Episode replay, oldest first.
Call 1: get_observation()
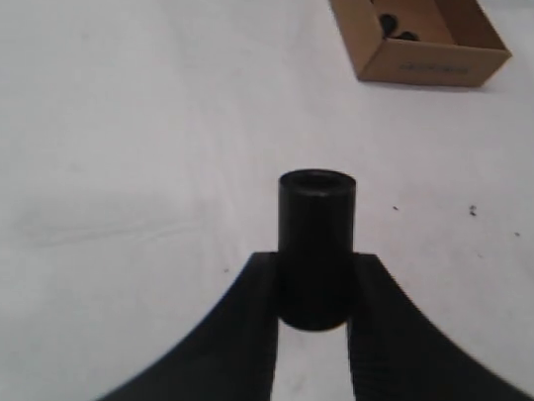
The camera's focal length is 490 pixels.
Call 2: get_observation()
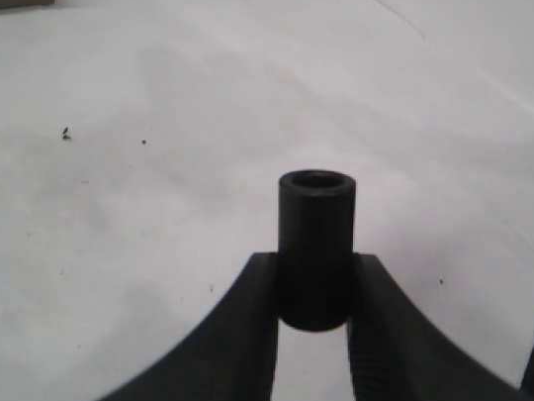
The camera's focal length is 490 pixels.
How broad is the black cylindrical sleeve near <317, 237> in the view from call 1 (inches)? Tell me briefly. I'd say 0.7 inches.
